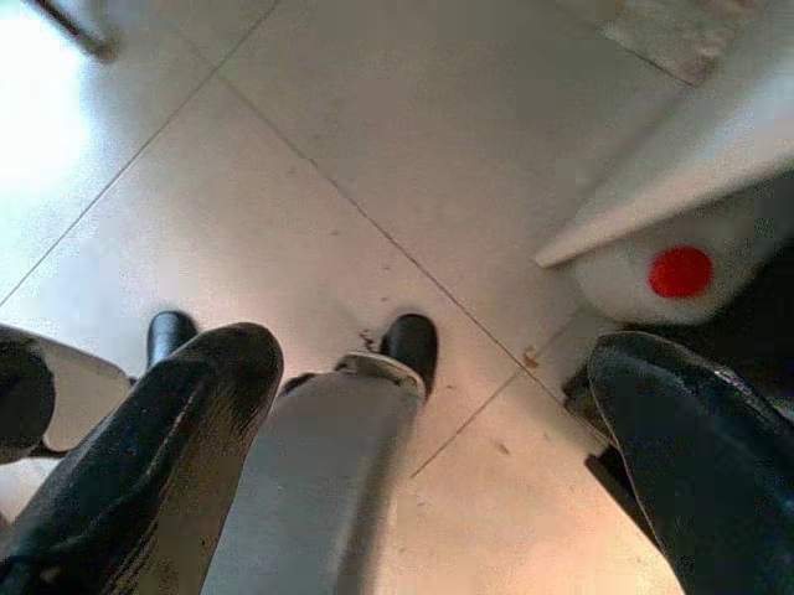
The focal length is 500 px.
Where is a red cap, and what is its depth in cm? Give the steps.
Location: (680, 270)
Opposite edges: (680, 246), (680, 299)
Size in pixels = 299 - 246 = 53 px
Actual size ≈ 4.6 cm
Distance = focal length × actual size / size in pixels = 500 × 4.6 / 53 = 43.4 cm
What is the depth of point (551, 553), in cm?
63.7
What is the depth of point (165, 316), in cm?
66.5
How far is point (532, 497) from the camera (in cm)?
63.7
